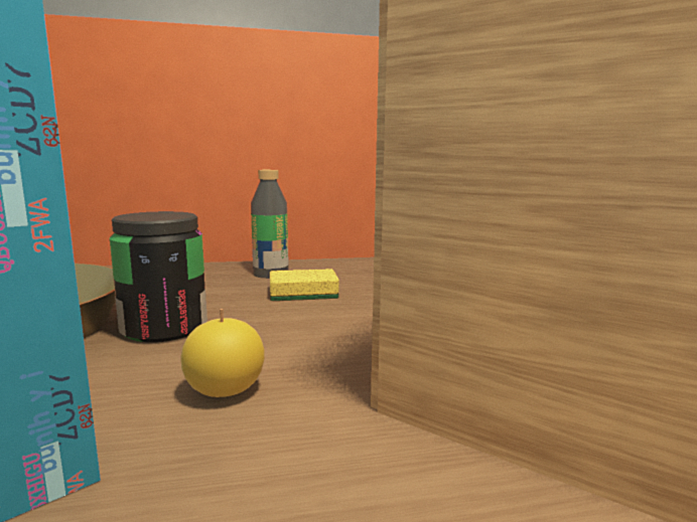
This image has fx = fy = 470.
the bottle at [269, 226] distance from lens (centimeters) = 69.9
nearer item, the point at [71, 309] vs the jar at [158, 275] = point at [71, 309]
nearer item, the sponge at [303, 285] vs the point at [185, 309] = point at [185, 309]
